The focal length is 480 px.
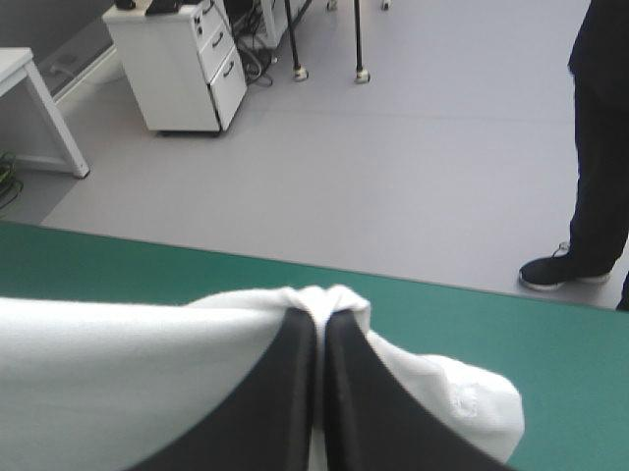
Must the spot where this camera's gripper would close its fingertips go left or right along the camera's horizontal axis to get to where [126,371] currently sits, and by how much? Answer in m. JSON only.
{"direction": "left", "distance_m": 0.053}

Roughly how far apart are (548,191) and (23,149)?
2.365 metres

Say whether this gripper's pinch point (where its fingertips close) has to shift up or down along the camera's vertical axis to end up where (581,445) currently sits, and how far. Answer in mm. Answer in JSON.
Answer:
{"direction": "down", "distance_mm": 199}

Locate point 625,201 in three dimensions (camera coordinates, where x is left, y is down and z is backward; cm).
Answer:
(-73.5, -2.7, -115.5)

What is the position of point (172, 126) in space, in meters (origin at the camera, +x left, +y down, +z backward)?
(0.729, -0.451, -2.522)

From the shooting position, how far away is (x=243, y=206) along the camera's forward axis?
2.054m

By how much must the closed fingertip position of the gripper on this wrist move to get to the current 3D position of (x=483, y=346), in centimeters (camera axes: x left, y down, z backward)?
(-19.8, 12.6, -45.2)

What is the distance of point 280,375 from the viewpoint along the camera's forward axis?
8.5 cm

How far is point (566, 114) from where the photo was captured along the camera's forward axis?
2.224 m

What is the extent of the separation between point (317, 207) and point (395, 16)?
6.133 ft

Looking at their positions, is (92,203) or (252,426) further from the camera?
(92,203)

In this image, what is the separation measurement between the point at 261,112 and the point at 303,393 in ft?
8.535

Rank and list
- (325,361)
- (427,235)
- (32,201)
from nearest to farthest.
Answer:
1. (325,361)
2. (427,235)
3. (32,201)

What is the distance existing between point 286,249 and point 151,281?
1137 millimetres

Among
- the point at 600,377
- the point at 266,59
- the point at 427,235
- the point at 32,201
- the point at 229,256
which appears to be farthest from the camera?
the point at 266,59

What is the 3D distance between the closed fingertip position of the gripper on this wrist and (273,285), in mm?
561

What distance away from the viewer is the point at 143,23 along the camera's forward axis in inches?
83.74

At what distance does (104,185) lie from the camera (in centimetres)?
229.2

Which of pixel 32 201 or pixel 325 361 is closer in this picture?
pixel 325 361

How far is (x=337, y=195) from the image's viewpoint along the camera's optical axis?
2.025 meters

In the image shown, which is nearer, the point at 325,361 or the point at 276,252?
the point at 325,361

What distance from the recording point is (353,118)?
2.441 meters

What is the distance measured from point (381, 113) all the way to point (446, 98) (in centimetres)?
33.5

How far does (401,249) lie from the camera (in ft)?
5.768

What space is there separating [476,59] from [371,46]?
25.25 inches

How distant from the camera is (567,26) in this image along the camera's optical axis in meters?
2.826

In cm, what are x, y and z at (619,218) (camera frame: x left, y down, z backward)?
(-75.4, 1.3, -120.7)
